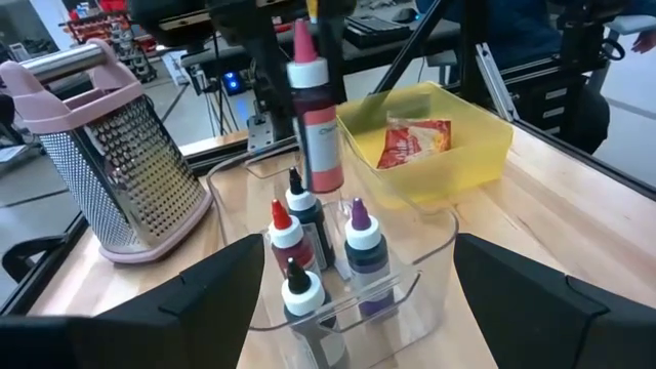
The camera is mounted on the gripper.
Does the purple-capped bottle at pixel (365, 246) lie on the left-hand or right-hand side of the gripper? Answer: Right
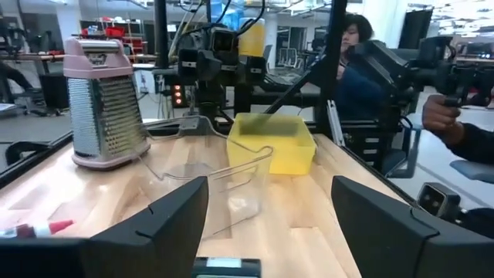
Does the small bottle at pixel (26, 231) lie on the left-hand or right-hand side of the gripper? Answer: Left
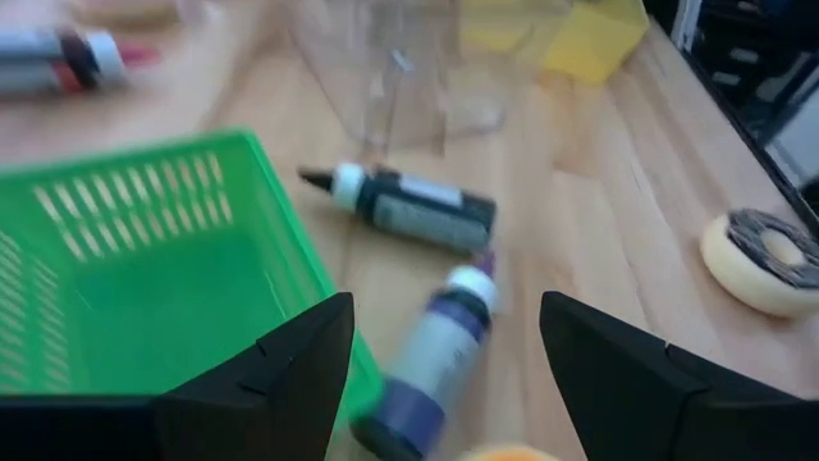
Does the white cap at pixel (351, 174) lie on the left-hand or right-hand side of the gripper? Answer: Left
